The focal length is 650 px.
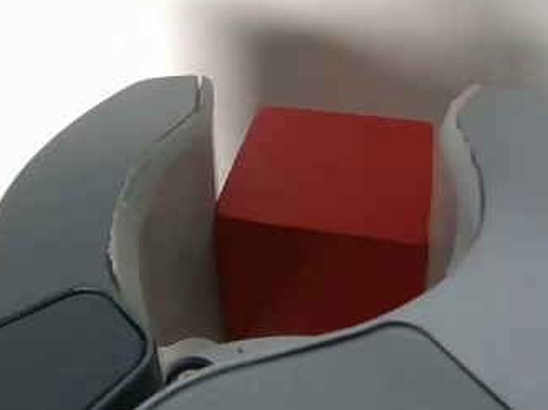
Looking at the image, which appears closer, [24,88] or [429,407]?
[429,407]

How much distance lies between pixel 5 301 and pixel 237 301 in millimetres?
61

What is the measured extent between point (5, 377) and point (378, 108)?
142mm

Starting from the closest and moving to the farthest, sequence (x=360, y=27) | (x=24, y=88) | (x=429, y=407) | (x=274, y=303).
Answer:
(x=429, y=407), (x=274, y=303), (x=360, y=27), (x=24, y=88)

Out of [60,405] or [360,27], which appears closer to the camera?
[60,405]

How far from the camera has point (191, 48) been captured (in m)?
0.18

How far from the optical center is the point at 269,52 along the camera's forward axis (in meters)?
0.18

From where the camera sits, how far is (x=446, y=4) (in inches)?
6.46

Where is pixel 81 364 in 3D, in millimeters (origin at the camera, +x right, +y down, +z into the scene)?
(-20, 17, 68)

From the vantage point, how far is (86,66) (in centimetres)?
19.5

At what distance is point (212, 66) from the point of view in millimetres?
188

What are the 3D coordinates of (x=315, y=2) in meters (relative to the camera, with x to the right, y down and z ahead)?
(0.011, -0.054, 0.169)

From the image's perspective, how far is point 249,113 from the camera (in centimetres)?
19.6

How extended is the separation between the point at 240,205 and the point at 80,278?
0.05 m

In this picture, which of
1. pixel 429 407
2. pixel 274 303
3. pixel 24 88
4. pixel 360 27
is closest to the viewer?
pixel 429 407

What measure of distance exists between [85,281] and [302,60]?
0.12 m

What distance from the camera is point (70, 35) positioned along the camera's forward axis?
0.619ft

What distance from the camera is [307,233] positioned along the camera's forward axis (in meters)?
0.12

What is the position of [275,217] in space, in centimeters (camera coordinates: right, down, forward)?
(0.0, 0.2, 11.9)

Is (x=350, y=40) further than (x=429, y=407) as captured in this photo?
Yes

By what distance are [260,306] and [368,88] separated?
0.08 metres

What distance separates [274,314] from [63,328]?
0.06m

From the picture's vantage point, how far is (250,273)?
0.409ft
